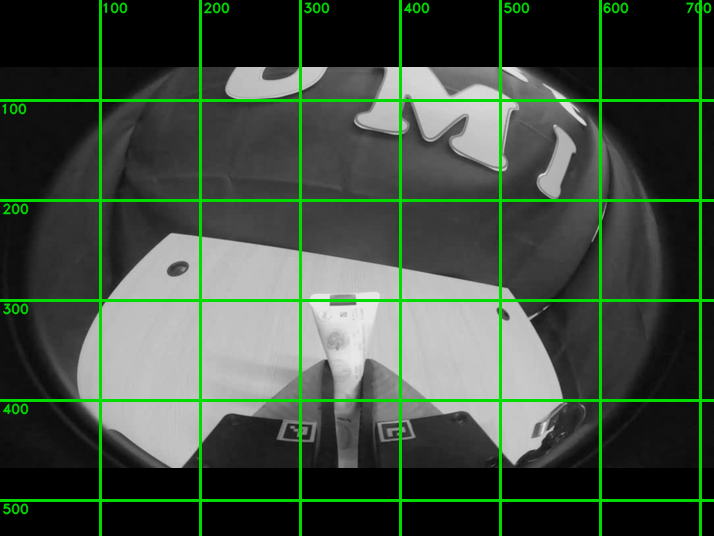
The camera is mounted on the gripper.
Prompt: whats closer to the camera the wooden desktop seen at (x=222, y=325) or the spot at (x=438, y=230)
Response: the wooden desktop seen at (x=222, y=325)

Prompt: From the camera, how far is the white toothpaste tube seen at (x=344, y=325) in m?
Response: 0.118 meters

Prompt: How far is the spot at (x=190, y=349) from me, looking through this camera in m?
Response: 0.246 meters

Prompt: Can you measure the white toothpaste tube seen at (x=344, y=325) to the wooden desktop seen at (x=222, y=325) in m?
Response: 0.310 meters

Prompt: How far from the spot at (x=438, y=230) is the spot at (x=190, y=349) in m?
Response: 0.667 meters

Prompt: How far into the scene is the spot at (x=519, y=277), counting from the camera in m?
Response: 0.666 meters

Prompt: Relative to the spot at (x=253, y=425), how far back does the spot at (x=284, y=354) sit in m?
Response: 0.245 meters

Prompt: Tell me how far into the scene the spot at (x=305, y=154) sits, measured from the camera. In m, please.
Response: 0.453 meters

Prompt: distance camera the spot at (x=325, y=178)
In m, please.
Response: 0.494 meters

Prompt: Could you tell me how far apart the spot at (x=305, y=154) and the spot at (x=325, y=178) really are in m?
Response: 0.093 meters

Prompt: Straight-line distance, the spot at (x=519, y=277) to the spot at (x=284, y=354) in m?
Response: 0.863 meters

